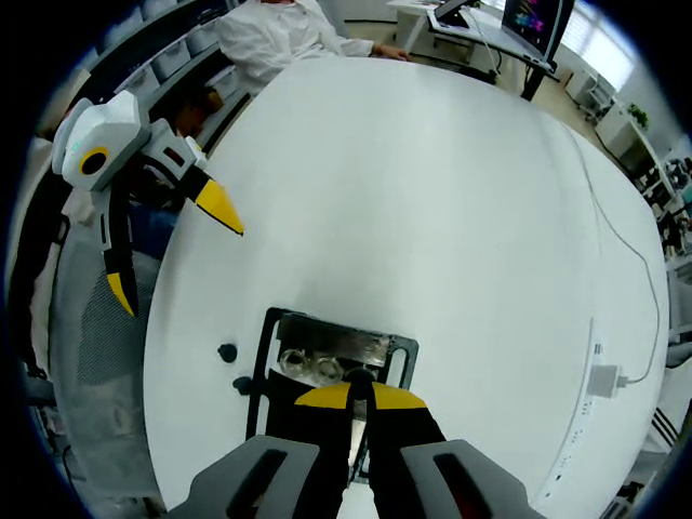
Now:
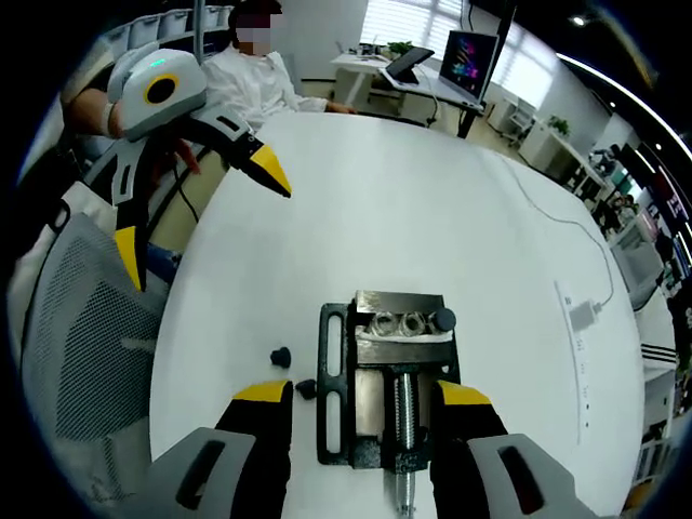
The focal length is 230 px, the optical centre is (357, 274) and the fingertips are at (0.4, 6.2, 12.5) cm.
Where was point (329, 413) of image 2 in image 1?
[260, 409]
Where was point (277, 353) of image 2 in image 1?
[223, 348]
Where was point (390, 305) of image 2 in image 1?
[311, 342]
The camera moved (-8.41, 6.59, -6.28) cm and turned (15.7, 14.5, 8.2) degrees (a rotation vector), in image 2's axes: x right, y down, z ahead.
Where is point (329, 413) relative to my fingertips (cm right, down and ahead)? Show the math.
Same point in image 1: (260, 409)
Lens distortion: too large to triangulate
Depth ≈ 17.2 cm
Right of the camera ≈ -2.4 cm
Down from the camera ≈ 12.0 cm
Offset = (right, down, depth) − fingertips = (-2.4, 12.0, 17.2) − (0.4, 6.2, 12.5) = (-2.8, 5.8, 4.7) cm
Between the fingers? no
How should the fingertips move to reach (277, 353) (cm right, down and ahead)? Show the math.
Same point in image 1: (223, 348)
Lens distortion: too large to triangulate
Depth ≈ 18.5 cm
Right of the camera ≈ -7.0 cm
Down from the camera ≈ 7.0 cm
Offset = (right, down, depth) − fingertips = (-7.0, 7.0, 18.5) − (0.4, 6.2, 12.5) = (-7.4, 0.8, 6.0) cm
Between the fingers? no
